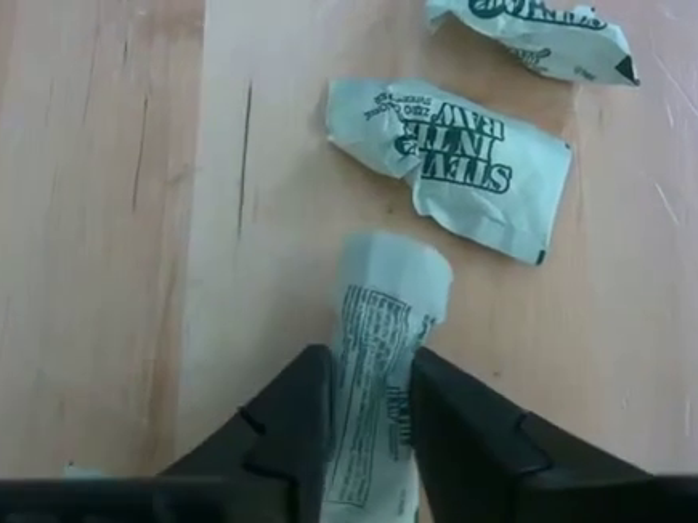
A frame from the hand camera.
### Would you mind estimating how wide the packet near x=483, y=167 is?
29 millimetres

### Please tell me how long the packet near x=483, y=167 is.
55 millimetres

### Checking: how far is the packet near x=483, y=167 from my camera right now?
114 millimetres

